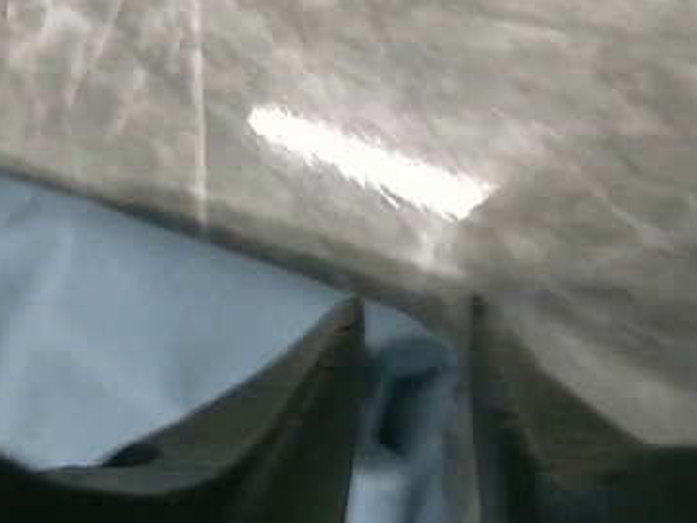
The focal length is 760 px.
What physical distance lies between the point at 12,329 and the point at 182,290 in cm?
6.1

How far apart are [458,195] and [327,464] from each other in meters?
0.07

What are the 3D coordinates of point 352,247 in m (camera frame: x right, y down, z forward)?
(0.001, -0.003, 0.179)

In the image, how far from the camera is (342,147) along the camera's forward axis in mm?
171

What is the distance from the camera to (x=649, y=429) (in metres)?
0.15

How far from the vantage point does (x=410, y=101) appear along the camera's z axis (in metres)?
0.16

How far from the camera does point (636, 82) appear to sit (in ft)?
0.43

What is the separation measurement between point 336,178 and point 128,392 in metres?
0.08

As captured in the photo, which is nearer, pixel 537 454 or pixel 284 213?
pixel 537 454

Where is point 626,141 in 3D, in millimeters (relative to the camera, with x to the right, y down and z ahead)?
(52, -22, 136)

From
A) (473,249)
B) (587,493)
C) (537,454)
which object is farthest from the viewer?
(473,249)

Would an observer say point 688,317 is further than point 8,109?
No

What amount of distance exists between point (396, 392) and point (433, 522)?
0.04 meters

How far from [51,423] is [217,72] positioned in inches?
4.20

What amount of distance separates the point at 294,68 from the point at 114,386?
0.09 m

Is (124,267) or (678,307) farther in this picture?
(124,267)

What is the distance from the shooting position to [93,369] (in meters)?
0.20

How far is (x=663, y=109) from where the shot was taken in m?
0.13

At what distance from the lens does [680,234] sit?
5.36 inches

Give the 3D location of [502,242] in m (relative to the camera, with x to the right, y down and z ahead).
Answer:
(0.033, -0.004, 0.157)

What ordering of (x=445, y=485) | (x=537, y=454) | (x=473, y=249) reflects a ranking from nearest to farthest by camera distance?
(x=537, y=454) < (x=473, y=249) < (x=445, y=485)

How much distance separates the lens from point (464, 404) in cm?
17.7

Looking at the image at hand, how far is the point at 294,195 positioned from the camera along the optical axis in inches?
7.19
